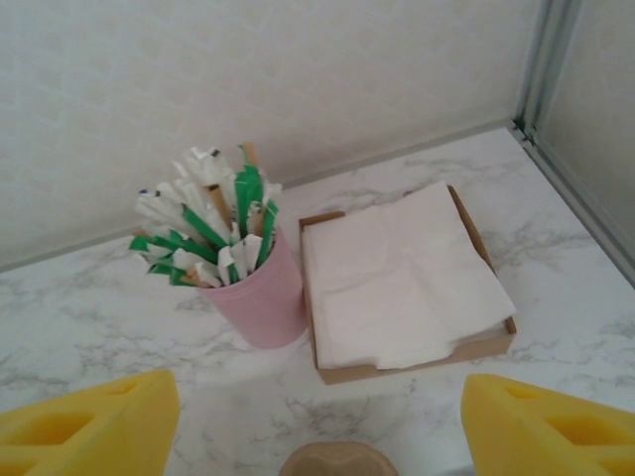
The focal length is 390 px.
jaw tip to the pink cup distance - 320 millimeters
